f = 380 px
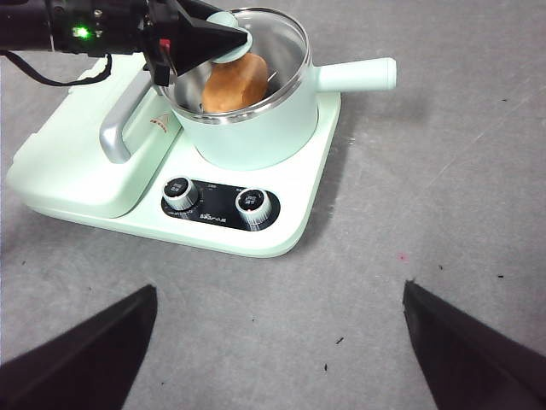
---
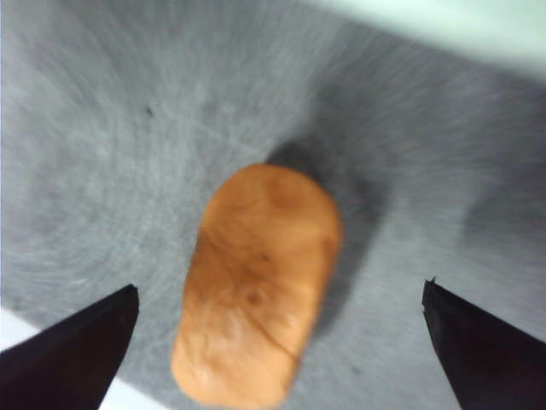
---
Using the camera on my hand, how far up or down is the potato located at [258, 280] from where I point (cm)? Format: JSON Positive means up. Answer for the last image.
{"up_cm": 0.4}
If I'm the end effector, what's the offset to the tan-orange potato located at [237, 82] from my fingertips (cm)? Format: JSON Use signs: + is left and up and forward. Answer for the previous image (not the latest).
{"left_cm": 4.5, "up_cm": 4.5, "forward_cm": 31.2}
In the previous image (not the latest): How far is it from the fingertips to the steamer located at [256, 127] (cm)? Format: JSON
{"estimate_cm": 27.5}
